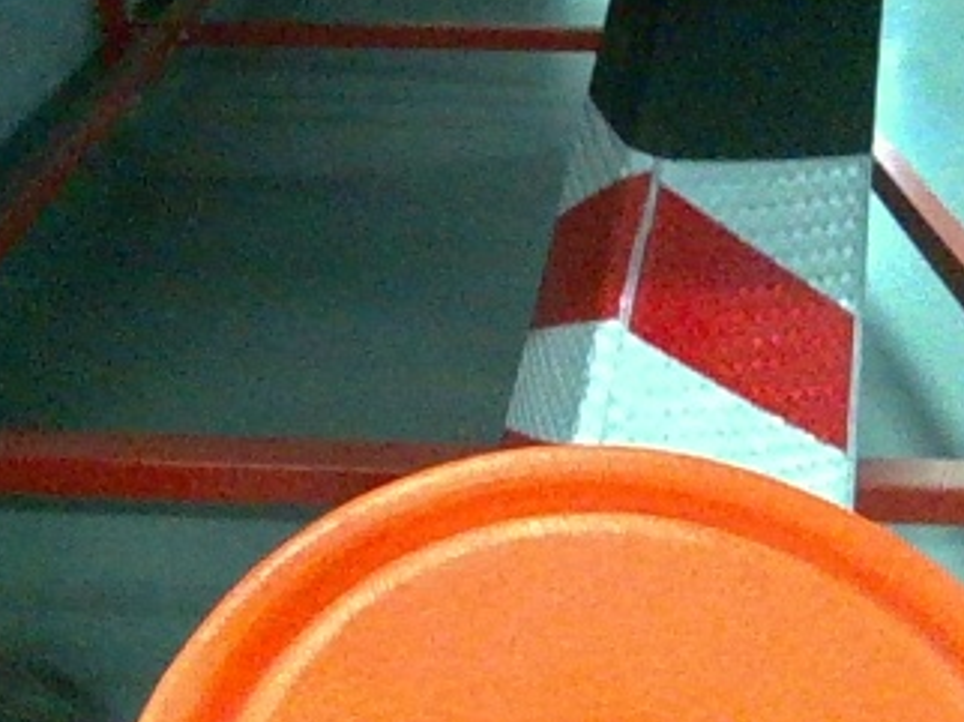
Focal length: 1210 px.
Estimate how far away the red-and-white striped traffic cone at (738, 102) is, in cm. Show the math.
Actual size ≈ 12.5 cm
Edge pixels: (590, 73), (872, 129)
Size in pixels = √((872 - 590)² + (129 - 73)²) = 288 px
Depth = focal length · actual size / size in pixels = 1210 · 12.5 / 288 = 52.5 cm
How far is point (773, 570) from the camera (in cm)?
6.6
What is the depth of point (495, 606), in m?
0.066
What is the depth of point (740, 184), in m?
0.497
